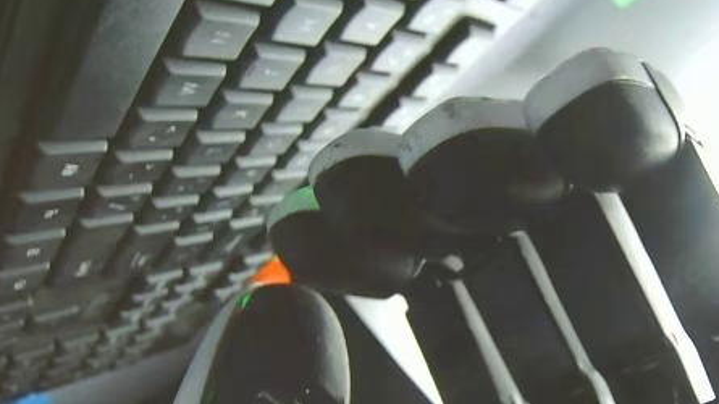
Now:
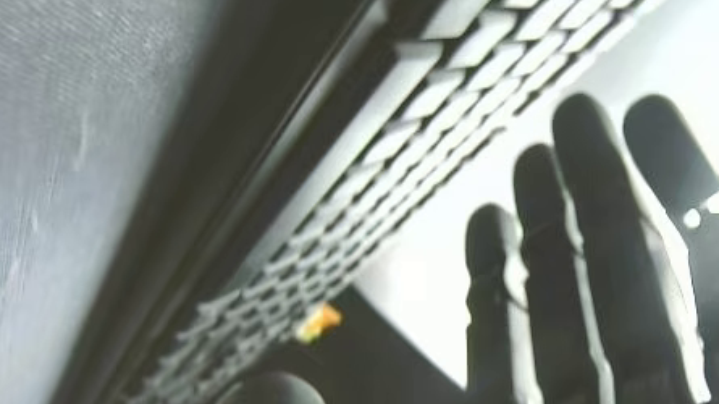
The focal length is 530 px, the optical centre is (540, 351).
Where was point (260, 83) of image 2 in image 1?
out of view
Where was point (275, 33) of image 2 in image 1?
out of view
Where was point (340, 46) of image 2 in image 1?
out of view
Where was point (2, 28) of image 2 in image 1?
out of view
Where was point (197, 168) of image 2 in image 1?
out of view
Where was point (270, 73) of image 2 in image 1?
out of view
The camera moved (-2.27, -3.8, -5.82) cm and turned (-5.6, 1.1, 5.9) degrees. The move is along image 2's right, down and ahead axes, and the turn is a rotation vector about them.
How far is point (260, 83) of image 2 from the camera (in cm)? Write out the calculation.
Same point in image 1: out of view, so can't triangulate
Depth by eye ≈ 11.7 cm
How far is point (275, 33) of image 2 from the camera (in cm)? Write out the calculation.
Same point in image 1: out of view, so can't triangulate
Depth by eye ≈ 11.0 cm
